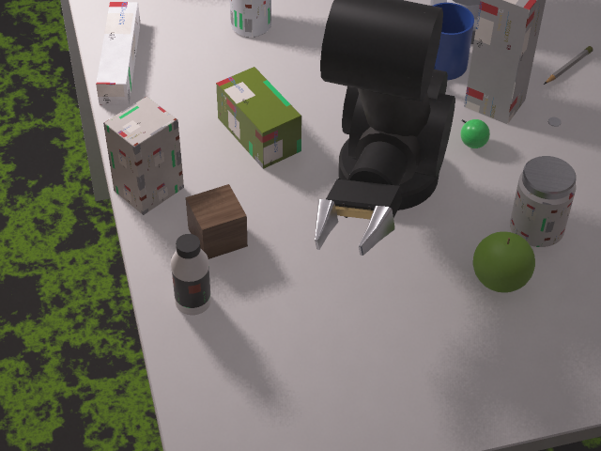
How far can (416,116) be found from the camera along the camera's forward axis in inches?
59.06

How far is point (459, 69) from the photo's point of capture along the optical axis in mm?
1858

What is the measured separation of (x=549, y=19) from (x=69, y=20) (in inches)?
35.17

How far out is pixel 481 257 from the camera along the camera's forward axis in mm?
1555

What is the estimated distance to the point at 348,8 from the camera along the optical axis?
53.53 inches

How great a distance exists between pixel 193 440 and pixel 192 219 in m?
0.317

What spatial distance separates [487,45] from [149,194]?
527 mm

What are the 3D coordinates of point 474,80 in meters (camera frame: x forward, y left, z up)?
(1.779, -0.258, 0.215)

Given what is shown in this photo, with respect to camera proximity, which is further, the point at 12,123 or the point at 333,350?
the point at 12,123

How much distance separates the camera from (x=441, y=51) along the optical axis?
1.825 m

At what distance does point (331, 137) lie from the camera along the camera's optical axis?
1.780 m

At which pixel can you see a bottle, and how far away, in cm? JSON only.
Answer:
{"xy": [191, 275], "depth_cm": 149.9}

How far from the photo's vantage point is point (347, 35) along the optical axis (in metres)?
1.354

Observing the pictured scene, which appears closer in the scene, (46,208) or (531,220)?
(531,220)

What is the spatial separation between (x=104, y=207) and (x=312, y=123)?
939mm

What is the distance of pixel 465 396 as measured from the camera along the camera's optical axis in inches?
58.34

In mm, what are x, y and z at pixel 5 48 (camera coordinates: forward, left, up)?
(2965, 730, 438)
